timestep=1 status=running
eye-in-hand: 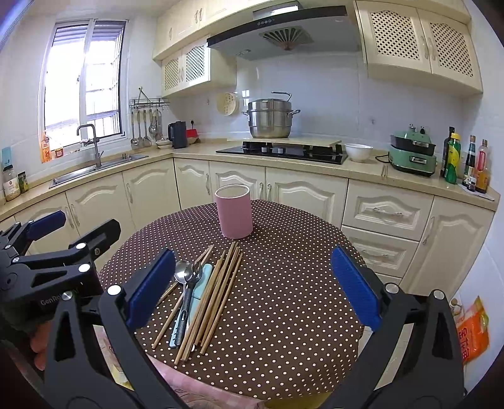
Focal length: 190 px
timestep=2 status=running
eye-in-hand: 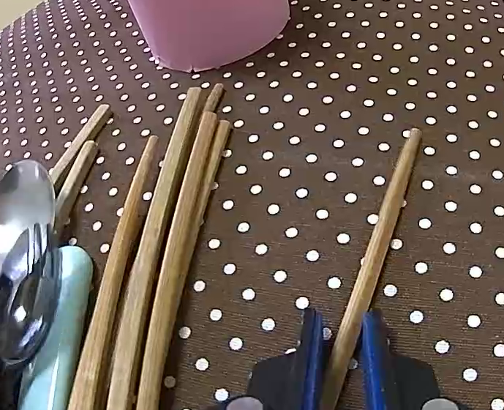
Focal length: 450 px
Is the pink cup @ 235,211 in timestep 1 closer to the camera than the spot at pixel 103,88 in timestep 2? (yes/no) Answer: No.
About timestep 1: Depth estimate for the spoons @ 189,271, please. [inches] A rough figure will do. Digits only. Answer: 12
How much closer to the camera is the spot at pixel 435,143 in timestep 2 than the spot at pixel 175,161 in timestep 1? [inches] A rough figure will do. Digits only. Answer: 48
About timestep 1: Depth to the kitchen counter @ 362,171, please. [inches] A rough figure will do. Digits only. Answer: 28
